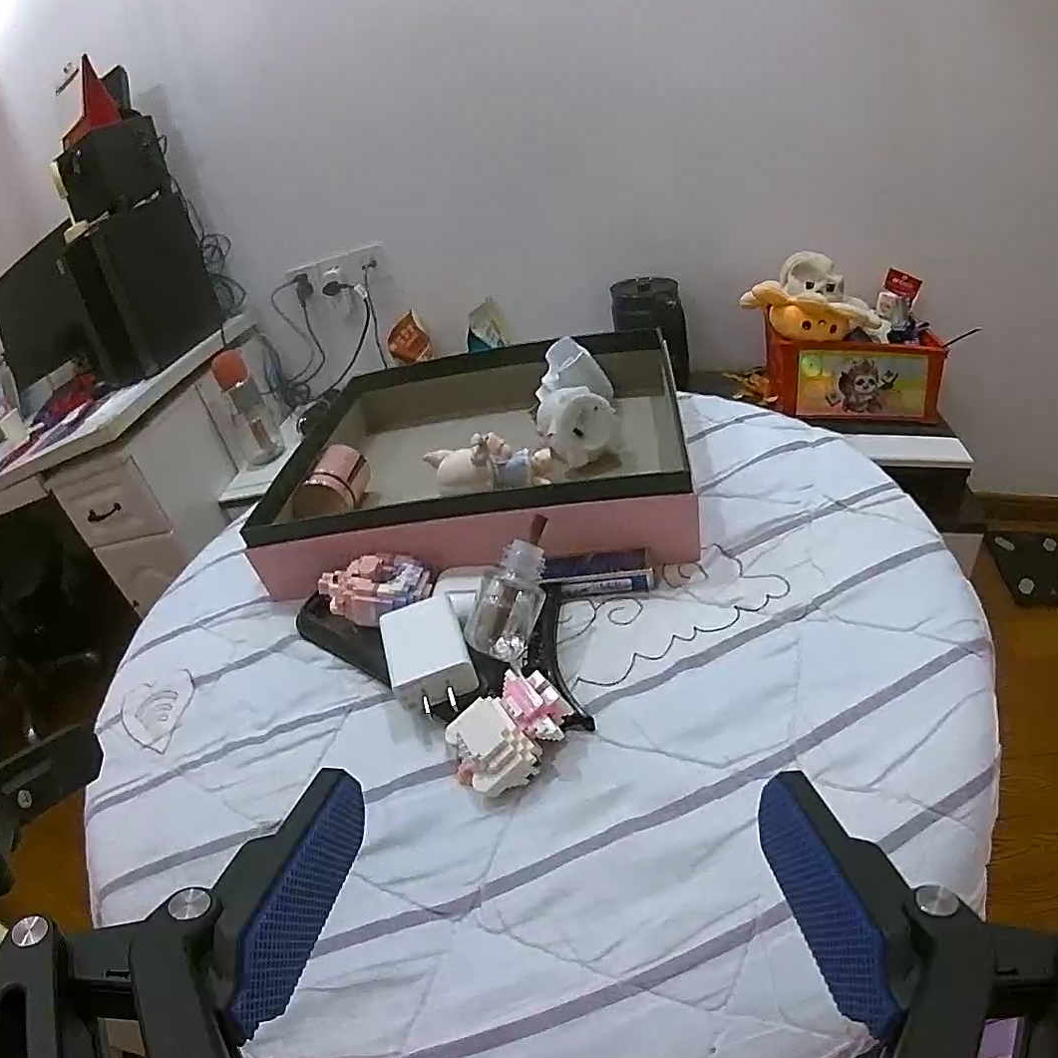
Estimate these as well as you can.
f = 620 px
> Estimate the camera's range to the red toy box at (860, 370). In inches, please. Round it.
37 in
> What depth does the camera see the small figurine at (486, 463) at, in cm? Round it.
38 cm
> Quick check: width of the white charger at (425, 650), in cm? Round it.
4 cm
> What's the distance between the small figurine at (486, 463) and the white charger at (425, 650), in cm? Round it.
15 cm
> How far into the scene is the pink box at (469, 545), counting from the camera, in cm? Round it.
35 cm
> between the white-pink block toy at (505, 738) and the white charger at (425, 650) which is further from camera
The white charger
